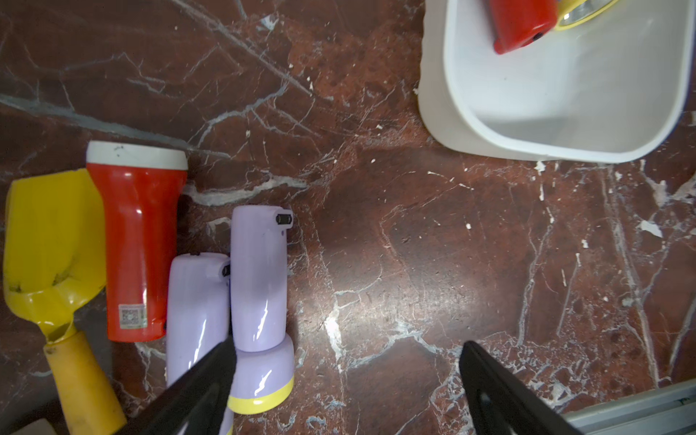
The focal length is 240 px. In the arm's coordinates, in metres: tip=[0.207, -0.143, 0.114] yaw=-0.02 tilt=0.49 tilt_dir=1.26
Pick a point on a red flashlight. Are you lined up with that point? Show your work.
Red flashlight: pixel (139, 175)
Going straight down, the gripper lands at: (327, 282)
Offset right in the image ≈ -0.108 m
Offset up in the image ≈ 0.071 m
Image right, in the arm's axes = (cos(yaw), sin(yaw)) = (cos(-0.02), sin(-0.02)) = (1.000, -0.020)
Image up, in the arm's axes = (-sin(yaw), cos(yaw)) = (0.020, 1.000)
Move = offset right * image right + offset up * image up = -0.108 * (1.000, -0.020) + 0.071 * (0.020, 1.000) = (-0.107, 0.073) m
New position = tip + move = (0.207, -0.143) + (-0.107, 0.073) = (0.100, -0.070) m
Distance to move = sqrt((-0.107)^2 + 0.073^2) = 0.130 m
Lined up (within 0.02 m)? 0.130 >= 0.02, so no
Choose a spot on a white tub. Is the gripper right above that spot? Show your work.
White tub: pixel (583, 97)
Going straight down, the gripper lands at: (327, 282)
Offset right in the image ≈ 0.215 m
Offset up in the image ≈ 0.143 m
Image right, in the arm's axes = (cos(yaw), sin(yaw)) = (cos(-0.02), sin(-0.02)) = (1.000, -0.020)
Image up, in the arm's axes = (-sin(yaw), cos(yaw)) = (0.020, 1.000)
Move = offset right * image right + offset up * image up = 0.215 * (1.000, -0.020) + 0.143 * (0.020, 1.000) = (0.218, 0.139) m
New position = tip + move = (0.207, -0.143) + (0.218, 0.139) = (0.425, -0.004) m
Distance to move = sqrt(0.218^2 + 0.139^2) = 0.259 m
Lined up (within 0.02 m)? 0.259 >= 0.02, so no
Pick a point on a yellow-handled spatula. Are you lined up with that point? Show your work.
Yellow-handled spatula: pixel (73, 280)
Going straight down, the gripper lands at: (327, 282)
Offset right in the image ≈ -0.156 m
Offset up in the image ≈ 0.014 m
Image right, in the arm's axes = (cos(yaw), sin(yaw)) = (cos(-0.02), sin(-0.02)) = (1.000, -0.020)
Image up, in the arm's axes = (-sin(yaw), cos(yaw)) = (0.020, 1.000)
Move = offset right * image right + offset up * image up = -0.156 * (1.000, -0.020) + 0.014 * (0.020, 1.000) = (-0.156, 0.017) m
New position = tip + move = (0.207, -0.143) + (-0.156, 0.017) = (0.051, -0.126) m
Distance to move = sqrt((-0.156)^2 + 0.017^2) = 0.157 m
Lined up (within 0.02 m)? 0.157 >= 0.02, so no
